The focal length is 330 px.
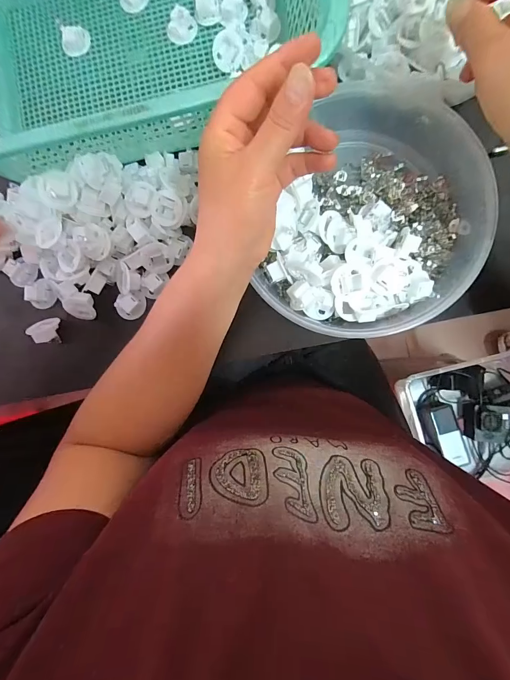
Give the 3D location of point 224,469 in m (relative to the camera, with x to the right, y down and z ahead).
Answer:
(-0.021, 0.090, 0.228)

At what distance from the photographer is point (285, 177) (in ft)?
0.840

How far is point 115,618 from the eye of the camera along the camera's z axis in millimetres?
155

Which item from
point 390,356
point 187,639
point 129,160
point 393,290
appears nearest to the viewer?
point 187,639

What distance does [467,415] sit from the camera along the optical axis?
2.349ft

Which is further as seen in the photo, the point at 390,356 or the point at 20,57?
the point at 390,356

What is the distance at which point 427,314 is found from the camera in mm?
287

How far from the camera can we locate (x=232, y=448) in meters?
0.249

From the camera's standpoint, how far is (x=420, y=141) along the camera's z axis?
1.089 ft

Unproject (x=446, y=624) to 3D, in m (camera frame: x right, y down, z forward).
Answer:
(0.092, 0.137, 0.157)

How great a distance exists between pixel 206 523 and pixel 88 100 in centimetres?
44.3

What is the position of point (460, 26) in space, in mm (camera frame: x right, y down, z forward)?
(148, -225, 234)

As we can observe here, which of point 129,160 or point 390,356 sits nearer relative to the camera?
point 129,160

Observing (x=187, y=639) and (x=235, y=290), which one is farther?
(x=235, y=290)

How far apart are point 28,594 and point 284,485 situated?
16.0cm

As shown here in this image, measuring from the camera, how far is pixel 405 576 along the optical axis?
17.6cm

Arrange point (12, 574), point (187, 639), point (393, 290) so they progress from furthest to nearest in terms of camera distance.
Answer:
point (393, 290), point (12, 574), point (187, 639)

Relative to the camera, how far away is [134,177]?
1.099 feet

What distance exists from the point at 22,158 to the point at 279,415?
1.222ft

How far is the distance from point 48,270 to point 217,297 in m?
0.214

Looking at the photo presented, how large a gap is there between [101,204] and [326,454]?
314 mm

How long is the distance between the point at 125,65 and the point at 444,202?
14.72 inches

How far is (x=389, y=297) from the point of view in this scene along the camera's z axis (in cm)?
29.5
